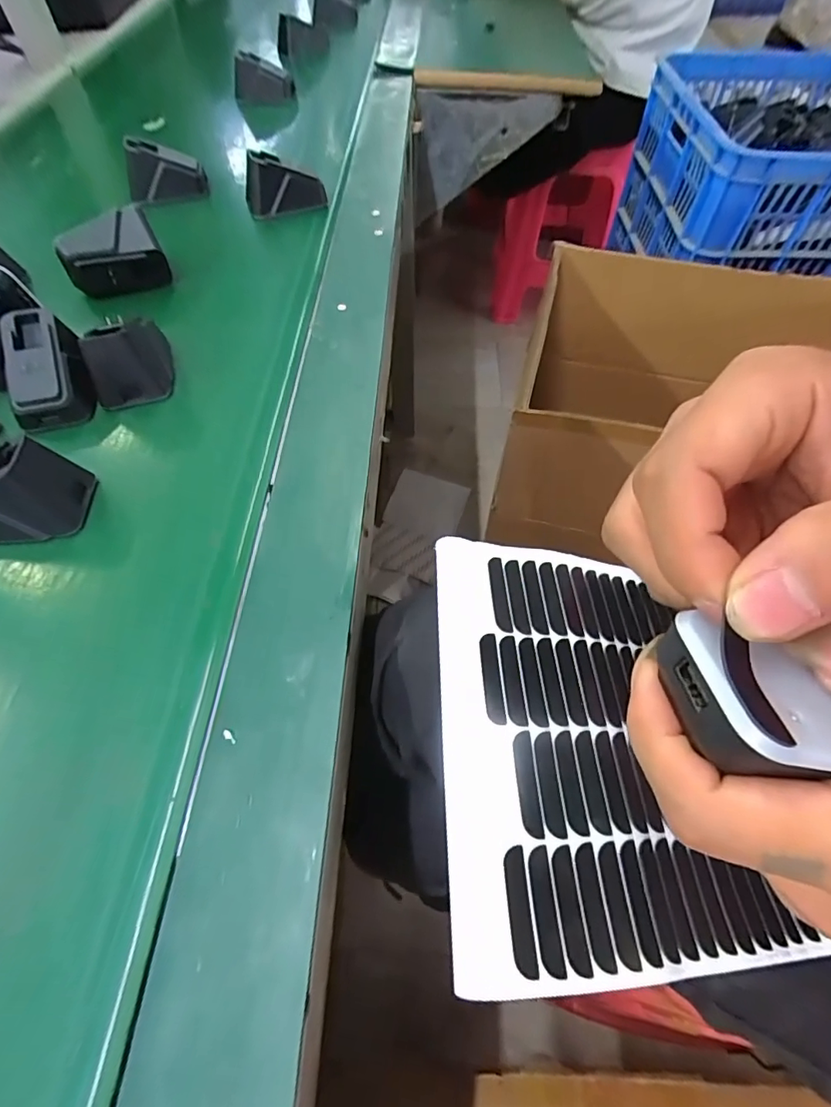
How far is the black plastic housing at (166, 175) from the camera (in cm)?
46.0
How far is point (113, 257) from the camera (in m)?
0.350
